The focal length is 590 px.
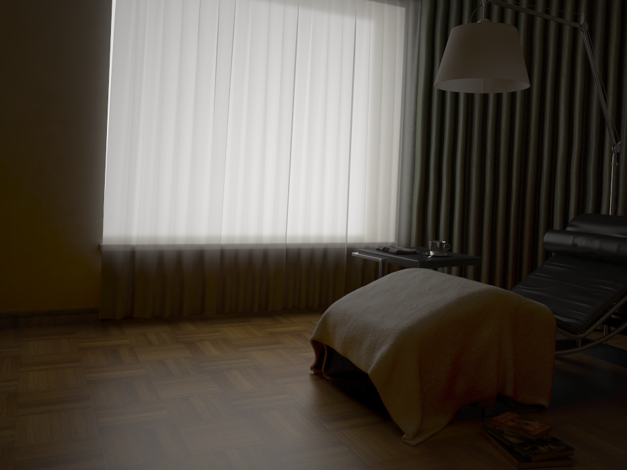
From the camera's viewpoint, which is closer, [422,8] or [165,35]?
[165,35]

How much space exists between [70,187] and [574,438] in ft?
9.46

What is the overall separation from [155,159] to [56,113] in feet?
2.00

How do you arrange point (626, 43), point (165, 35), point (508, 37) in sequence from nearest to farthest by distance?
point (508, 37) < point (165, 35) < point (626, 43)

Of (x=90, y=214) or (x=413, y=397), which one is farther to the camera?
(x=90, y=214)

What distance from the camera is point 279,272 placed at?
158 inches

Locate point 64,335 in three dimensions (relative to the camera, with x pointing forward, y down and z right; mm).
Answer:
(3358, 552, -1373)

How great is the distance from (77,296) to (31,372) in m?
0.87

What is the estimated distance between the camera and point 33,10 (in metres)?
3.30

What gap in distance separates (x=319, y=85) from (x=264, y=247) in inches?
46.1

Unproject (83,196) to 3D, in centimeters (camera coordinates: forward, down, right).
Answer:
(353, -23, -136)

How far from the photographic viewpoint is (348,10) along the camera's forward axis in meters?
4.06

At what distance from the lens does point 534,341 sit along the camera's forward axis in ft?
8.27

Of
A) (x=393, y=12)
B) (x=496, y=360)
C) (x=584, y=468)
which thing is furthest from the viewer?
(x=393, y=12)

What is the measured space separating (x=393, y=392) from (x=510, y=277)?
2.21 m

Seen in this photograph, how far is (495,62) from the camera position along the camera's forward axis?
2.60 m

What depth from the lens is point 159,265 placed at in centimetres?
369

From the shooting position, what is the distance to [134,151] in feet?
11.6

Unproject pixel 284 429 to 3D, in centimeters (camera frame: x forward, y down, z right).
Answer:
(225, 71, -10)

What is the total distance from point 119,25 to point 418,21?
6.95 ft

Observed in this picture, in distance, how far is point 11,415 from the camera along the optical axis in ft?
7.50

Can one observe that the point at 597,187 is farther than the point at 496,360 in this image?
Yes

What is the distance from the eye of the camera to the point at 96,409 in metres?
2.37
